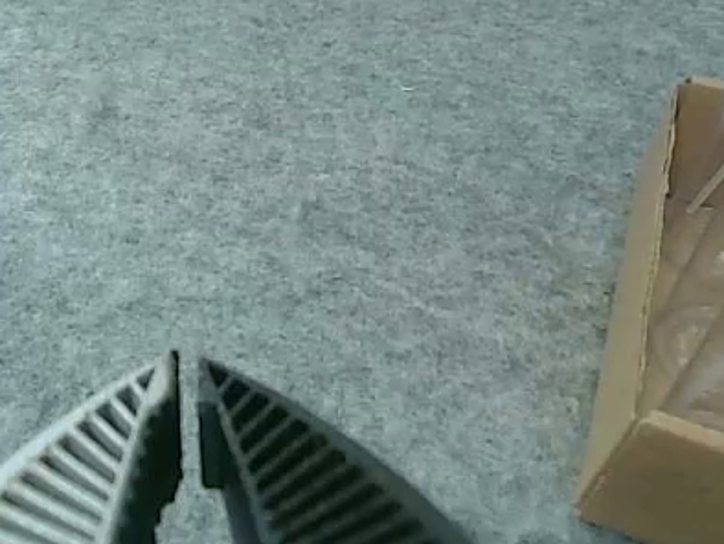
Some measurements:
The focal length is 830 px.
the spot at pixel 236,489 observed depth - 11 cm
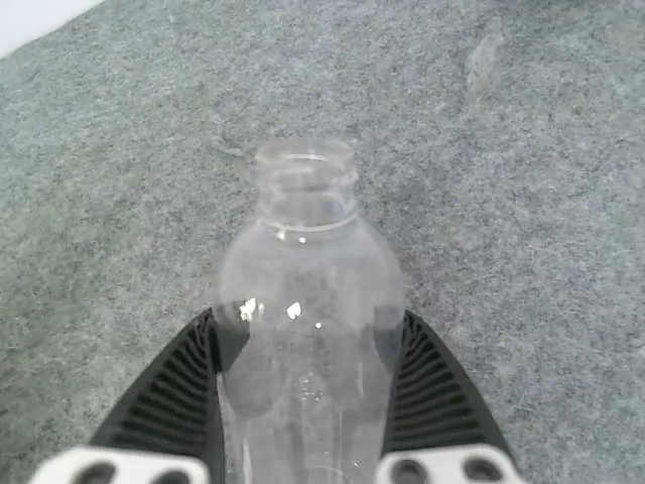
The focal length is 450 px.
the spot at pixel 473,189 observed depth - 27 cm
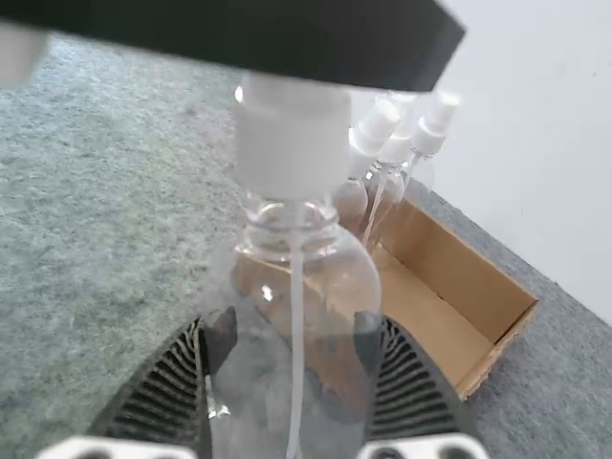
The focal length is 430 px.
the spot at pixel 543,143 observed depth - 48 cm
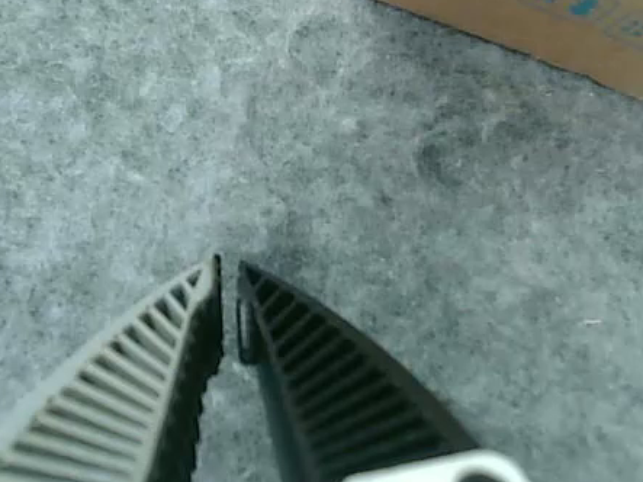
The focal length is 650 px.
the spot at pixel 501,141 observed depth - 16 cm
